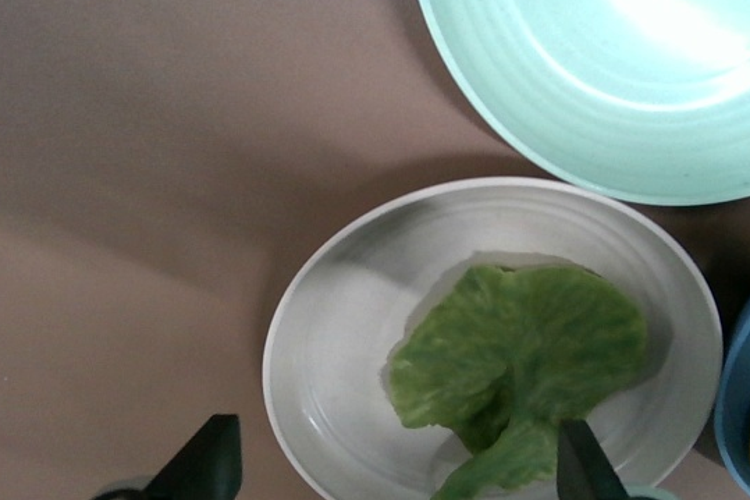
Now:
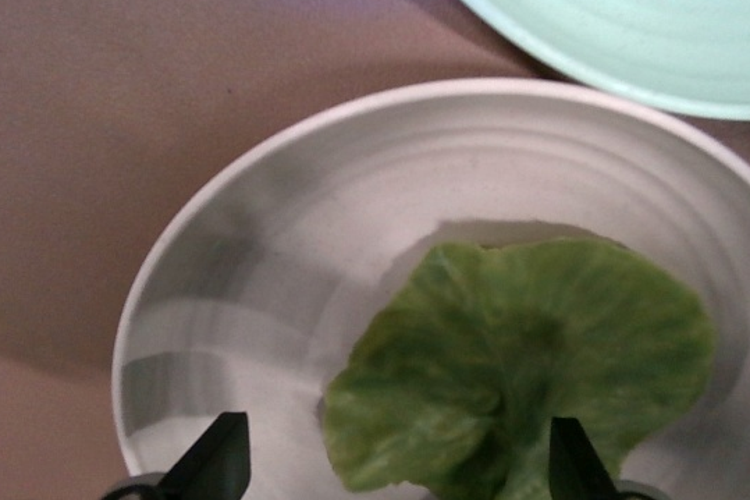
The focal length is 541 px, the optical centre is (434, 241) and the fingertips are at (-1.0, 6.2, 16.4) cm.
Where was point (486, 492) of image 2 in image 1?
[493, 433]
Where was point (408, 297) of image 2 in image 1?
[452, 299]
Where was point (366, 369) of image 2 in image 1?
[420, 345]
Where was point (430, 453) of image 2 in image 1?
[458, 403]
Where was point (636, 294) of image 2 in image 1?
[598, 303]
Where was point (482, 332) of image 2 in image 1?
[497, 323]
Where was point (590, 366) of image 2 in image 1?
[567, 348]
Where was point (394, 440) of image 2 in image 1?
[435, 393]
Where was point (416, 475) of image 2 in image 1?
[447, 419]
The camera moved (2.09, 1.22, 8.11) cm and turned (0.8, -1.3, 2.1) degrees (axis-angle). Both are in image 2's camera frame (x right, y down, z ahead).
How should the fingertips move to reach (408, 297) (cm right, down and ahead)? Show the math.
Match in image 1: (452, 299)
Lens distortion: small
With the camera's turn undone = (452, 299) rotated by (-0.8, 1.3, -2.1) degrees = (467, 306)
Disparity in x = 467 − 408 = 59 px
Pixels from centre = 467 − 434 = 33 px
Depth = (focal length × move right − pixels from centre × move ahead) ÷ disparity = (541 × 2.09 − 33 × 8.11) ÷ 59 = (1130.69 − 267.63) ÷ 59 = 863.06 ÷ 59 = 14.6 cm
Right of the camera = (x − centre x) × depth ÷ focal length = (408 − 434) × 14.6 ÷ 541 = -0.7 cm
Down from the camera = (y − centre y) × depth ÷ focal length = (297 − 241) × 14.6 ÷ 541 = 1.5 cm
From the fingertips = (right, down, depth) − fingertips = (-0.7, 1.5, 14.6) − (-1.0, 6.2, 16.4) = (0.3, -4.7, -1.8) cm
Between the fingers? no
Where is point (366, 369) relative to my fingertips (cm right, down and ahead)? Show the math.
Match in image 1: (420, 345)
Lens distortion: small
With the camera's turn undone = (420, 345) rotated by (-0.8, 1.3, -2.1) degrees = (436, 353)
Disparity in x = 436 − 366 = 70 px
Pixels from centre = 436 − 434 = 2 px
Depth = (focal length × move right − pixels from centre × move ahead) ÷ disparity = (541 × 2.09 − 2 × 8.11) ÷ 70 = (1130.69 − 16.22) ÷ 70 = 1114.47 ÷ 70 = 15.9 cm
Right of the camera = (x − centre x) × depth ÷ focal length = (366 − 434) × 15.9 ÷ 541 = -2.0 cm
Down from the camera = (y − centre y) × depth ÷ focal length = (369 − 241) × 15.9 ÷ 541 = 3.8 cm
From the fingertips = (right, down, depth) − fingertips = (-2.0, 3.8, 15.9) − (-1.0, 6.2, 16.4) = (-1.0, -2.4, -0.5) cm
Between the fingers? no
